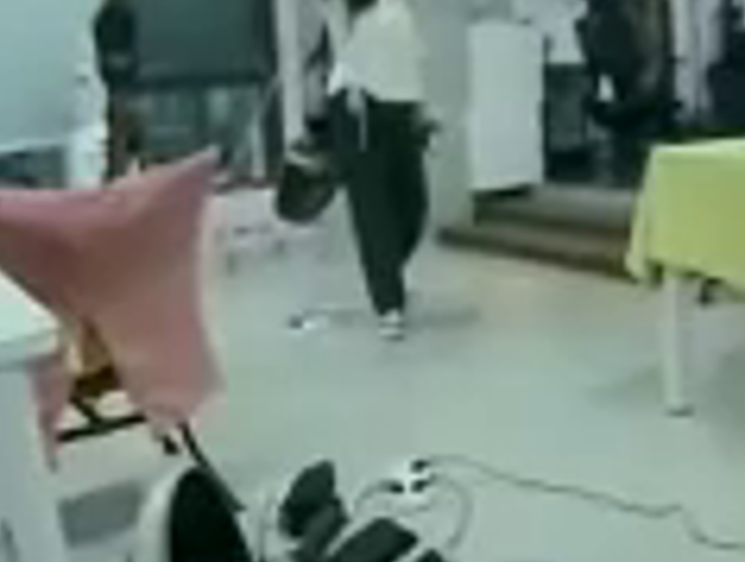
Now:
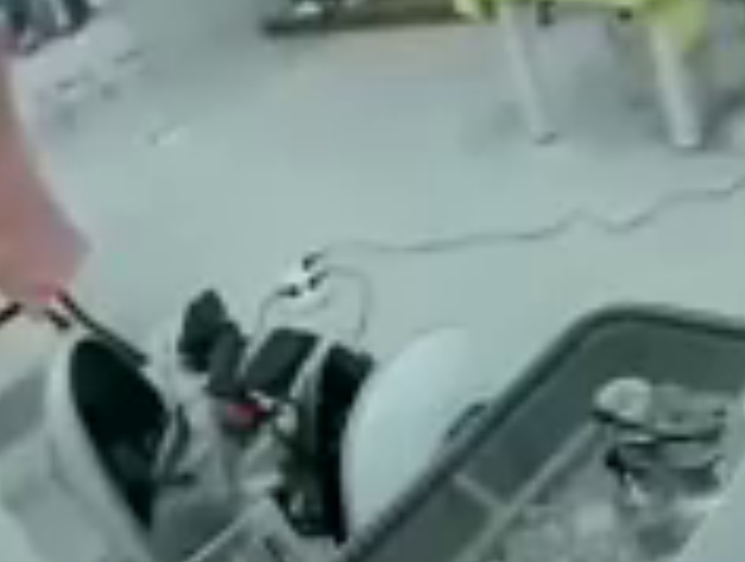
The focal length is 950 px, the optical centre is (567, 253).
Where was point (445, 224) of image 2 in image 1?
[560, 468]
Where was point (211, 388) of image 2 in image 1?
[299, 555]
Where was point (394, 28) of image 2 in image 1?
[561, 270]
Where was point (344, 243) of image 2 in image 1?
[458, 457]
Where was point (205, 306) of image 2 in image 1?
[318, 475]
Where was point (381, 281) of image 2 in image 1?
[484, 504]
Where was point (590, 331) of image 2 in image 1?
out of view
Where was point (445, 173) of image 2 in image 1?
[573, 419]
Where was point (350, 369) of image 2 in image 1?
out of view
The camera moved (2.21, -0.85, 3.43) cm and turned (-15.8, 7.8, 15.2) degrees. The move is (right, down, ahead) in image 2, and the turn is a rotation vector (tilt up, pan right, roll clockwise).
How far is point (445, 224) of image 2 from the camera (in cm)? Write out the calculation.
Same point in image 1: (560, 468)
Lens distortion: small
Without the rotation = (560, 468) rotated by (15.8, -7.8, -15.2) degrees = (454, 217)
Shift in x = 454 − 445 = 9 px, too small to triangulate
Depth ≈ 234.7 cm
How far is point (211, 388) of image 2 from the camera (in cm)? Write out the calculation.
Same point in image 1: (299, 555)
Lens distortion: too large to triangulate
Depth ≈ 122.8 cm
